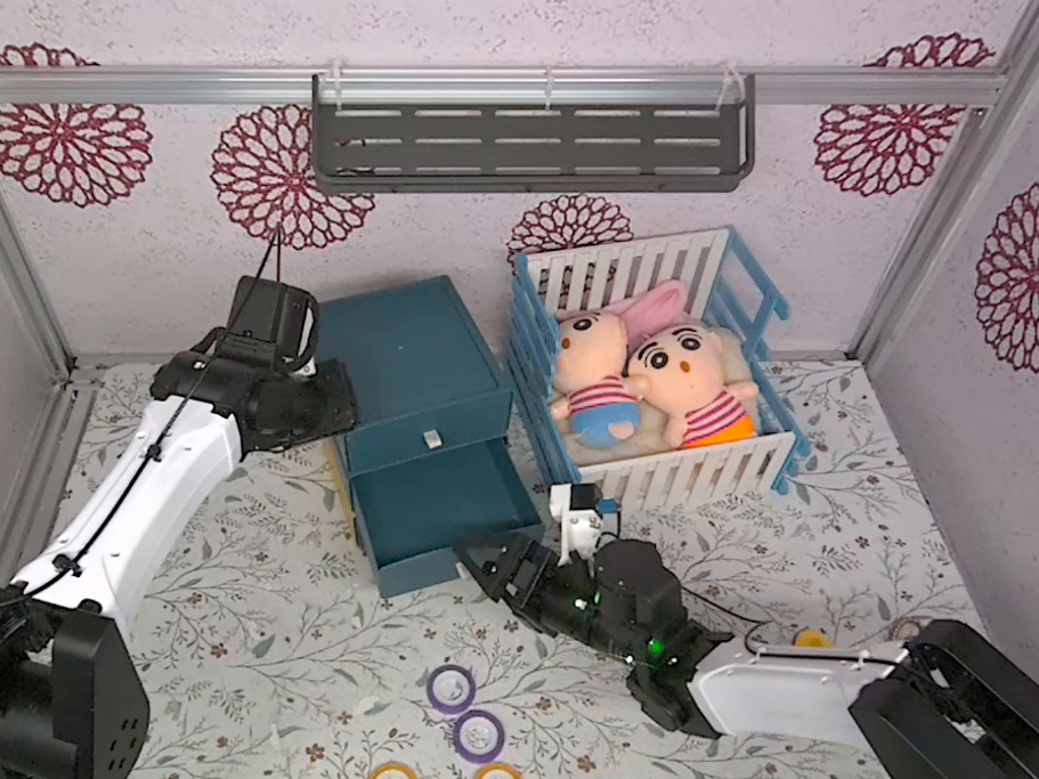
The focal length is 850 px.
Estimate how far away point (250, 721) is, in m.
0.90
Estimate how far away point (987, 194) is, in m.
1.03
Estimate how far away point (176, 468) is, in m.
0.56
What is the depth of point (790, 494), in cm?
108.9
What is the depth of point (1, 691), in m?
0.48
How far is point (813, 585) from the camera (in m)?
1.01
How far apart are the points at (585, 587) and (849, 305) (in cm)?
73.3
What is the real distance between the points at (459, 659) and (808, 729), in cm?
43.1
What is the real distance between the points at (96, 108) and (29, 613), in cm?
70.9
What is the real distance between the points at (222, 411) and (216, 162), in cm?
56.7
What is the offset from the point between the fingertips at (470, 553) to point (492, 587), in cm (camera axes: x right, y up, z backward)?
1.5, -1.9, 9.2
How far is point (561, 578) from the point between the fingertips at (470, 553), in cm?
11.5
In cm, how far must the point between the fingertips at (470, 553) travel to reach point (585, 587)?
13.8
